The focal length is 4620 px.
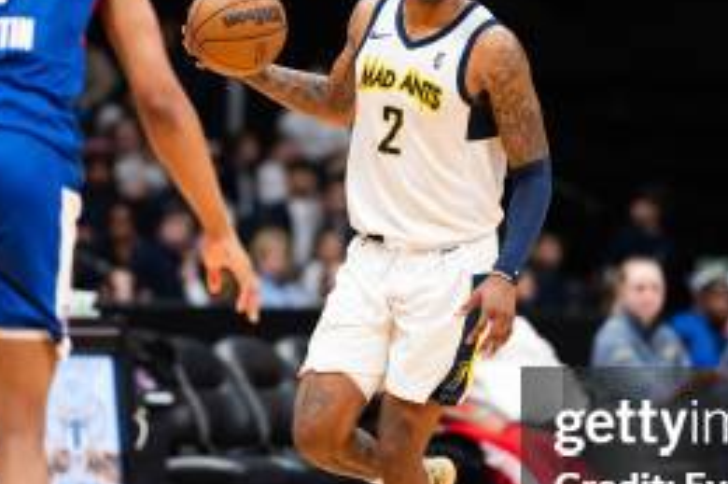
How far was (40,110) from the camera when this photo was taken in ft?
33.9

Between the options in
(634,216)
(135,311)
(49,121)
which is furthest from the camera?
(634,216)

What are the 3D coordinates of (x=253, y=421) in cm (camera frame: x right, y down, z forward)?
(-57, 92, 2376)

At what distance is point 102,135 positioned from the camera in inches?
1146

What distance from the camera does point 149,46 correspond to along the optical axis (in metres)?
10.6

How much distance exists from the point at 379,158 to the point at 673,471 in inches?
437

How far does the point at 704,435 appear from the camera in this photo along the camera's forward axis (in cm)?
2526

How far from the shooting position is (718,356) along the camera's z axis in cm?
2708

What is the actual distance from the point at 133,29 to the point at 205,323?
1449cm

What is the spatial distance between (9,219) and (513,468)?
1415 cm

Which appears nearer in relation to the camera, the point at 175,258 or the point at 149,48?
the point at 149,48

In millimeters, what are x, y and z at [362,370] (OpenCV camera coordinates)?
(-4, 398, 14264)

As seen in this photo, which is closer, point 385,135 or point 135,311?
point 385,135

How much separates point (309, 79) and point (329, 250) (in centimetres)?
1245

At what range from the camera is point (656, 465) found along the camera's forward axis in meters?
25.1

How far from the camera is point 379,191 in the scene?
14.4m

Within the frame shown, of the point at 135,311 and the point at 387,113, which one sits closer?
the point at 387,113

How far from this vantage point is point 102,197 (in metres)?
27.9

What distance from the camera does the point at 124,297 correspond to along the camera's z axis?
25.6m

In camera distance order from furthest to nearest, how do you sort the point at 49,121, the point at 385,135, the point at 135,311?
the point at 135,311
the point at 385,135
the point at 49,121

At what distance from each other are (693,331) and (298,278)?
2.43 meters

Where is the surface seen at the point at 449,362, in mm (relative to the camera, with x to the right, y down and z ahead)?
(262, 370, 14175)

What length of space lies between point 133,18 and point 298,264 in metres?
18.0
